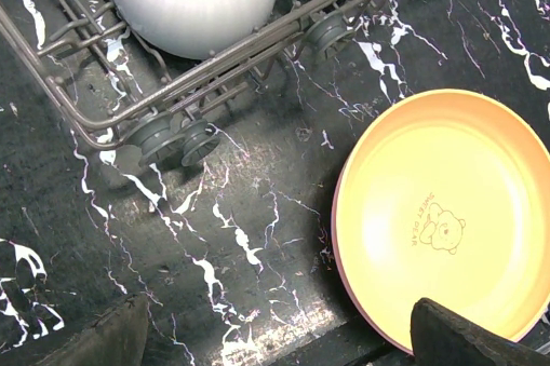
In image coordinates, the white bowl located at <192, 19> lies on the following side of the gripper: left.
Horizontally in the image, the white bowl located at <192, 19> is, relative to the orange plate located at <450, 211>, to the left.
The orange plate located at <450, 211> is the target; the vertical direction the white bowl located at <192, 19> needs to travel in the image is down.
